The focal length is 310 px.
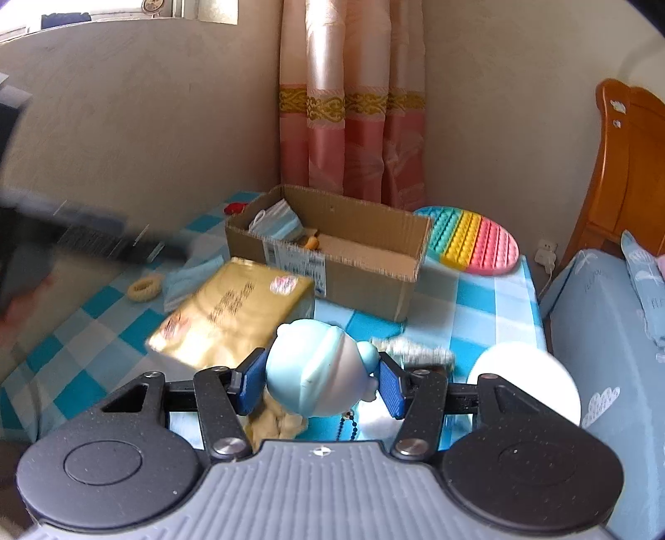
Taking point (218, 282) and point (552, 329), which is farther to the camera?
point (552, 329)

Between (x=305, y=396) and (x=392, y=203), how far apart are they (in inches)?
30.78

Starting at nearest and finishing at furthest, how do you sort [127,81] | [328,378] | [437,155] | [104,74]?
[328,378], [104,74], [127,81], [437,155]

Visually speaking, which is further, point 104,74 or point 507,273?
point 507,273

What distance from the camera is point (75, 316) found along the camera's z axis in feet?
1.03

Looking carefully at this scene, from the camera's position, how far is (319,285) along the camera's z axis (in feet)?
1.11

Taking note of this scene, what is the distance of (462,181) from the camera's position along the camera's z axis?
3.345 feet

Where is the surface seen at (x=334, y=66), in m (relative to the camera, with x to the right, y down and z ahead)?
(0.021, -0.395, 0.457)

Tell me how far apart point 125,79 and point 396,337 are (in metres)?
0.47

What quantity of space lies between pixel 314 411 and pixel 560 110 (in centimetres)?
119.5

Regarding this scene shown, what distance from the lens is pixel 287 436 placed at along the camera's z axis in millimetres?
208

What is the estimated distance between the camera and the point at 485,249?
439 mm

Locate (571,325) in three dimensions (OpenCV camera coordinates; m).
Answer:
(0.744, 0.119, 0.698)

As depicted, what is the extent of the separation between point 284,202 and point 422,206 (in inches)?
32.72

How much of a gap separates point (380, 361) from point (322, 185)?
1.763ft

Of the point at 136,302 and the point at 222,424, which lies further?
the point at 136,302

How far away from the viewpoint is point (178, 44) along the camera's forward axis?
32.3 cm

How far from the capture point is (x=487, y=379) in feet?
0.28

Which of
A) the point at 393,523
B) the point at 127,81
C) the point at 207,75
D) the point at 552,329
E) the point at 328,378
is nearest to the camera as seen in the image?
the point at 393,523

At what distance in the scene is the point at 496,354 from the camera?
204 millimetres

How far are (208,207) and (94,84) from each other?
32.1 centimetres

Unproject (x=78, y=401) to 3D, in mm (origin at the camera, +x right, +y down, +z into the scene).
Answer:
(-244, 115, 221)

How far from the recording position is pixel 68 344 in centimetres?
27.4
